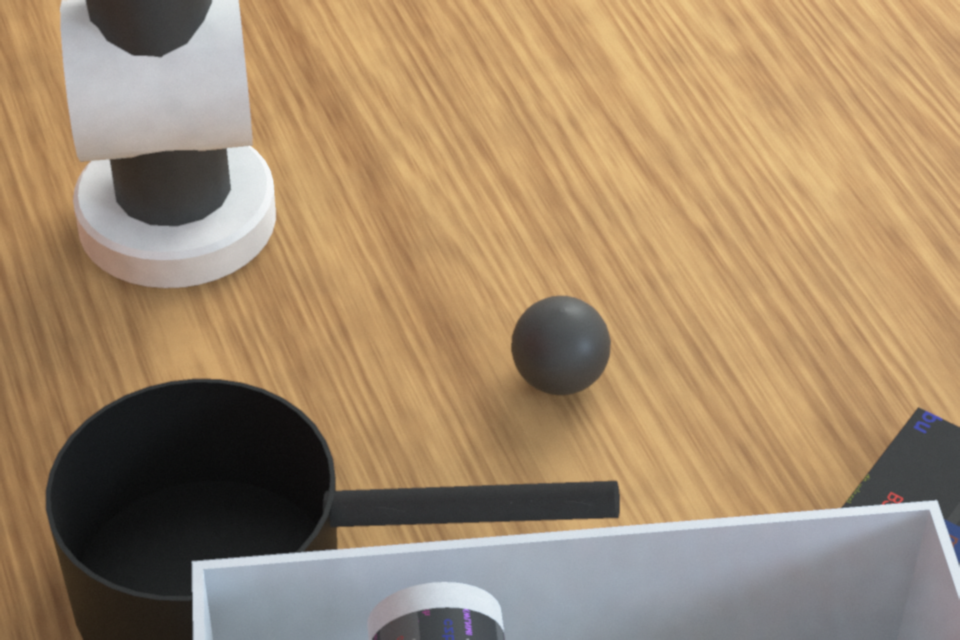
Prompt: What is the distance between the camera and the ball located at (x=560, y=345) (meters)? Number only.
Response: 1.4

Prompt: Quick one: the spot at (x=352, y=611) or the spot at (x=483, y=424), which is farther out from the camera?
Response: spot at (x=483, y=424)

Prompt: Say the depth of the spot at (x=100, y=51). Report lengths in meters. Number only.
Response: 1.4

